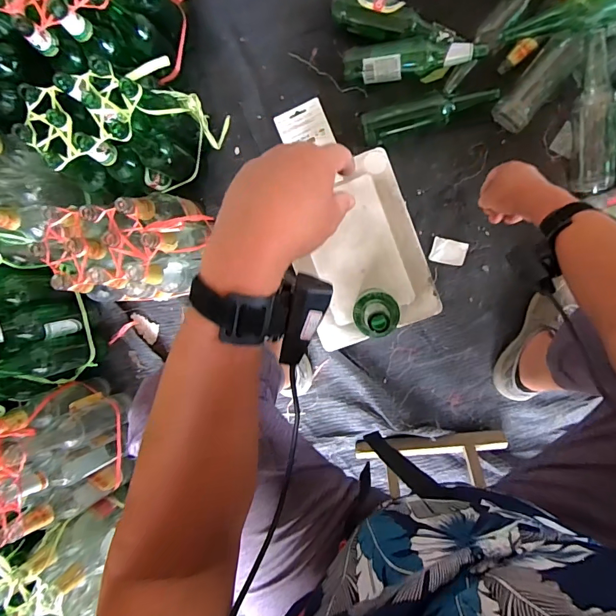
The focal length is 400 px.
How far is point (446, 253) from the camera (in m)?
0.829
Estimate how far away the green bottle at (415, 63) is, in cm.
76.8
